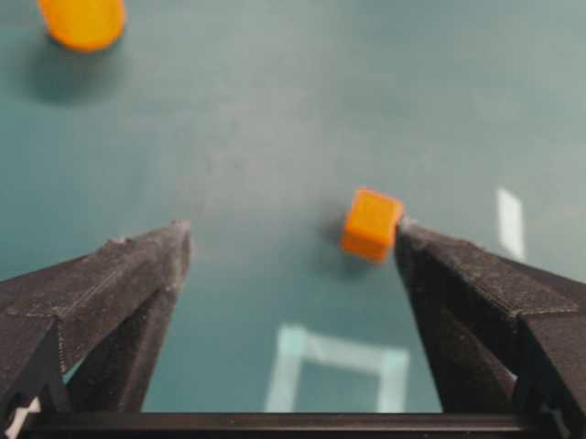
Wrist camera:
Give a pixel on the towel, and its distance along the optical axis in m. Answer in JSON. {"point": null, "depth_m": null}
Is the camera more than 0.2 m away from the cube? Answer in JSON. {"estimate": true}
